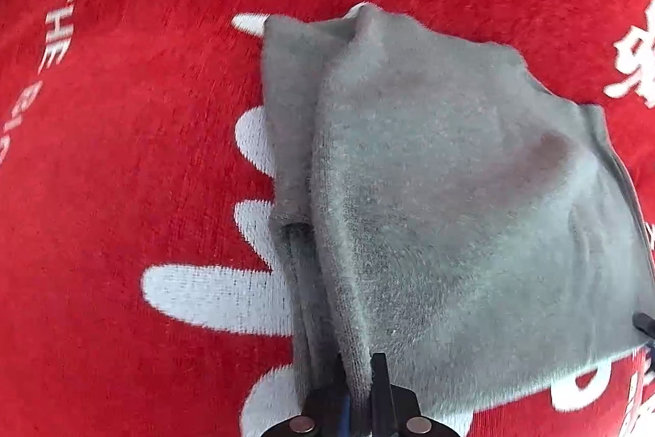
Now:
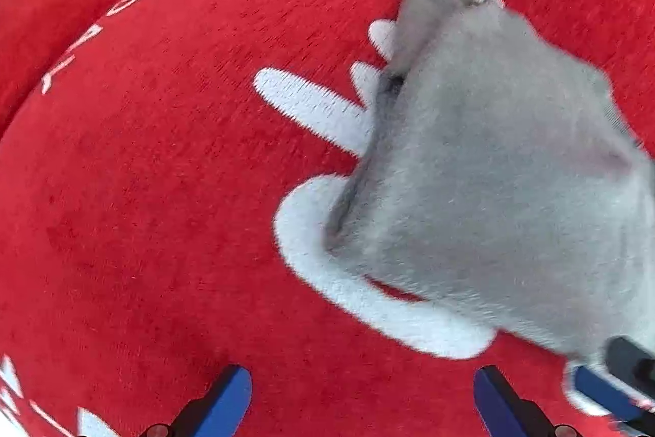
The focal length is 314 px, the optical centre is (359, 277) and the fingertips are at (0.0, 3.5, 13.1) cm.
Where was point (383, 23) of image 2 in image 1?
[249, 117]
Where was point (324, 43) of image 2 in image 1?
[194, 195]
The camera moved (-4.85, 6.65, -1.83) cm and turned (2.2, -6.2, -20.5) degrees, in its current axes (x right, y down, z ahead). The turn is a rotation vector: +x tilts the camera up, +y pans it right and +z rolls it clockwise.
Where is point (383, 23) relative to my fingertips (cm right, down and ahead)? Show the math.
Match in image 1: (249, 117)
Lens distortion: too large to triangulate
Estimated depth ≈ 16.8 cm
Right of the camera ≈ 1.7 cm
Down from the camera ≈ -18.1 cm
Offset = (right, down, depth) − fingertips = (1.7, -18.1, 16.8) − (0.0, 3.5, 13.1) = (1.7, -21.6, 3.7) cm
Between the fingers? no
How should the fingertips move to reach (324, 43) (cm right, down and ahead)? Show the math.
Match in image 1: (194, 195)
Lens distortion: too large to triangulate
Estimated depth ≈ 15.6 cm
Right of the camera ≈ -2.2 cm
Down from the camera ≈ -14.7 cm
Offset = (right, down, depth) − fingertips = (-2.2, -14.7, 15.6) − (0.0, 3.5, 13.1) = (-2.2, -18.2, 2.5) cm
Between the fingers? no
